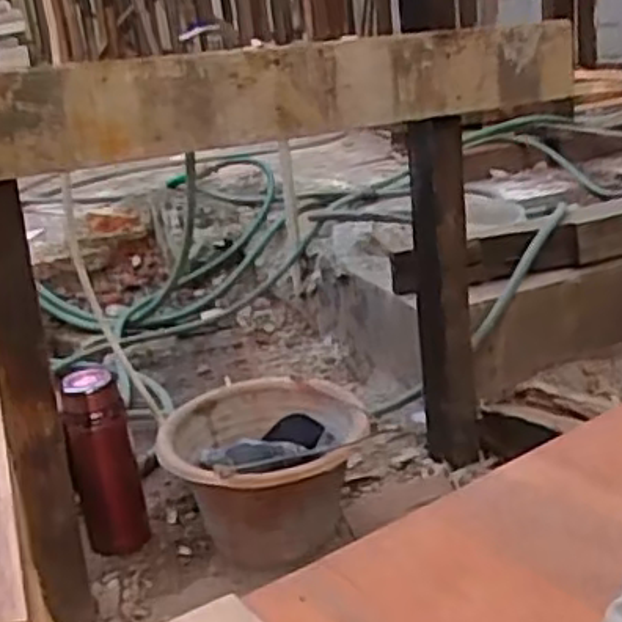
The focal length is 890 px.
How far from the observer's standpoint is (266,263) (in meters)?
1.859

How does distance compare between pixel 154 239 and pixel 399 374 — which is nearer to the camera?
pixel 399 374

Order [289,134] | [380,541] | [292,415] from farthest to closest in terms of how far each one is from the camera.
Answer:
[292,415], [289,134], [380,541]

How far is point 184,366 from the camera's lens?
164.9 cm

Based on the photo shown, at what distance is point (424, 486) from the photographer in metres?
1.197

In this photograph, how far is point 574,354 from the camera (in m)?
1.425

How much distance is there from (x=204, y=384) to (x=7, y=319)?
0.694 m

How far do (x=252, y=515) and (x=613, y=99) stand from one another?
1.936 m

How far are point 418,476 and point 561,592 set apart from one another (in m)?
0.507

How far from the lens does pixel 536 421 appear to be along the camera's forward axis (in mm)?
1158

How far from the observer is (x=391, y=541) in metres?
0.892

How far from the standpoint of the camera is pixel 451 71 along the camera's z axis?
1048 mm

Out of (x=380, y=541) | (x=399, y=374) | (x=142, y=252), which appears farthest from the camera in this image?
(x=142, y=252)

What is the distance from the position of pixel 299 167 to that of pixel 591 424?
1.446 m

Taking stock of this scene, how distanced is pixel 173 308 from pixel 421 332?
75.5cm

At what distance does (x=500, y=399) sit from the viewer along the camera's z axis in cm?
139.7

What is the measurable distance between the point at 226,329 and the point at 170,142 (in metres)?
0.878

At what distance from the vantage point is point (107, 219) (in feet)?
6.801

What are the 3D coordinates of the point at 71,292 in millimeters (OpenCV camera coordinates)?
(-511, -39, 1957)

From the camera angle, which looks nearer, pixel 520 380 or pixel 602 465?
pixel 602 465

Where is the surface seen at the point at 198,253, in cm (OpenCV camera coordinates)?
(-24.2, -12.5, 196.4)

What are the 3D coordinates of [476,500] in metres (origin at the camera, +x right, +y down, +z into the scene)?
(0.176, 0.201, 0.939)

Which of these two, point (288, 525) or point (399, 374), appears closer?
point (288, 525)
